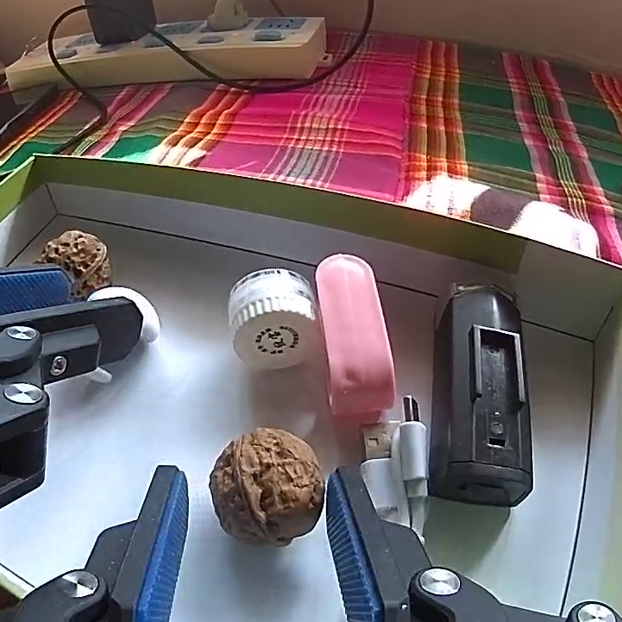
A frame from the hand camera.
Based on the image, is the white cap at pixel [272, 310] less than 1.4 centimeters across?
No.
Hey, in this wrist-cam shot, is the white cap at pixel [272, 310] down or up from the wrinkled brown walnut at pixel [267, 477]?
up
